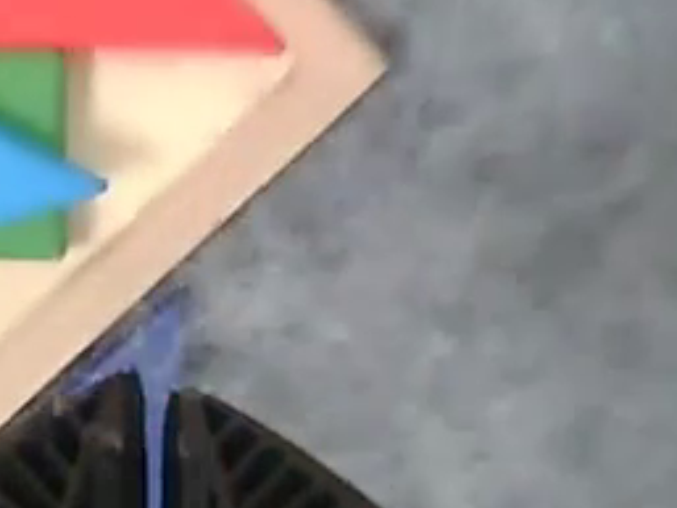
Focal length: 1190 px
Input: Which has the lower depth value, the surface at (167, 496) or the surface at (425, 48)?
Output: The surface at (167, 496), by the look of it.
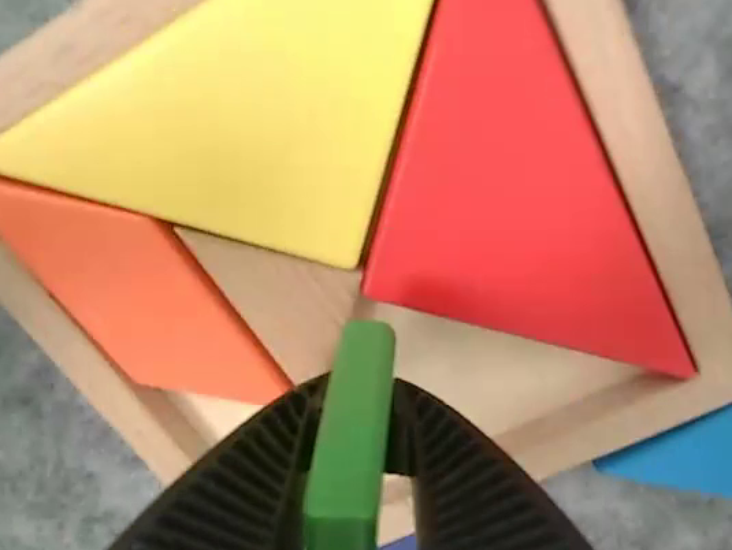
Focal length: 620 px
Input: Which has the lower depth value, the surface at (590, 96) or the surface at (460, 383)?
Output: The surface at (590, 96), by the look of it.
